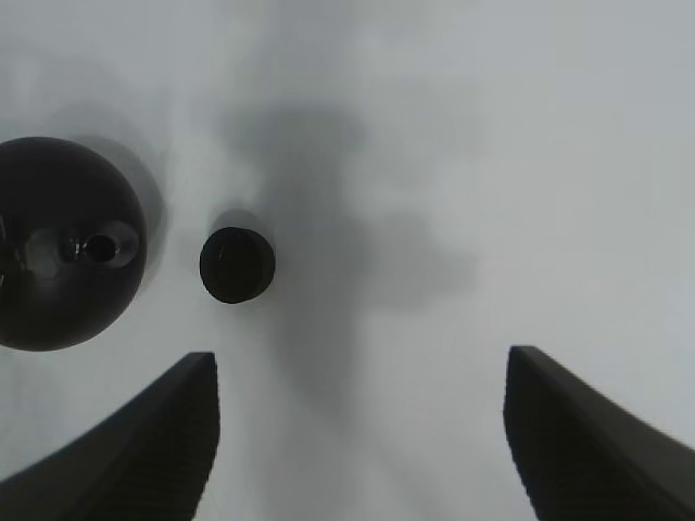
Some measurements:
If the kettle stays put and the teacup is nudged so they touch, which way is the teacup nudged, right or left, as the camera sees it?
left
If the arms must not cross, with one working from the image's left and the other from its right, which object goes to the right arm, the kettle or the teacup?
the teacup
